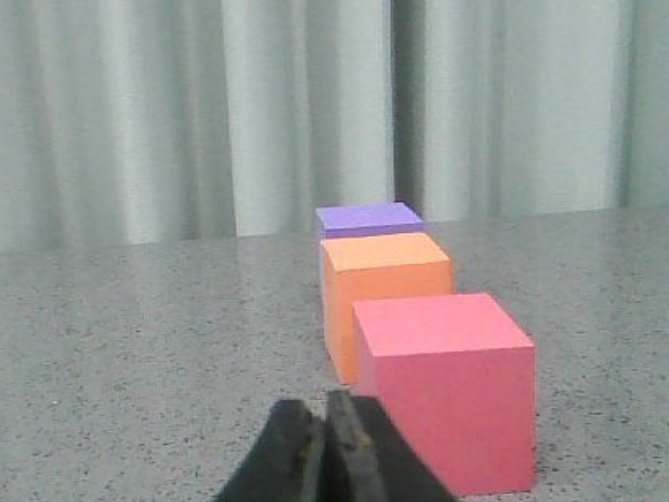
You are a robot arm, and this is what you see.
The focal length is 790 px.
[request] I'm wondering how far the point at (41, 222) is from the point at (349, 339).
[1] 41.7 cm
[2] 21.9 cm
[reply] 1
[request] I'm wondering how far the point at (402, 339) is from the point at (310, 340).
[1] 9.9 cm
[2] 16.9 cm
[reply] 2
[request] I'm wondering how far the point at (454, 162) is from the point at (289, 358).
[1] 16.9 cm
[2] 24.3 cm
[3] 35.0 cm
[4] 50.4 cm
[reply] 3
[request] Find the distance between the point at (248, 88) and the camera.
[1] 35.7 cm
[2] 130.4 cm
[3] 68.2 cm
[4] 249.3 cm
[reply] 3
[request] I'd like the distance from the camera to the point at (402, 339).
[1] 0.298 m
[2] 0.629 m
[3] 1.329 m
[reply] 1
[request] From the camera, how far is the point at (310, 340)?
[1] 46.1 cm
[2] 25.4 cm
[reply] 1
